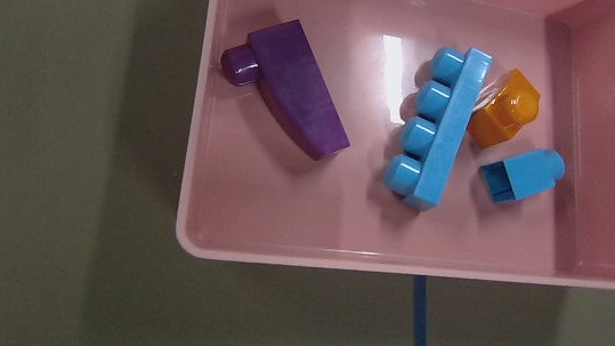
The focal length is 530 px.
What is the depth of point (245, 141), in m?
0.37
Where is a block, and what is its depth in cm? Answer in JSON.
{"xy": [417, 174], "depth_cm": 36.9}
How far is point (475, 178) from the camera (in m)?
0.41
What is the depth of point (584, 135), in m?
0.44
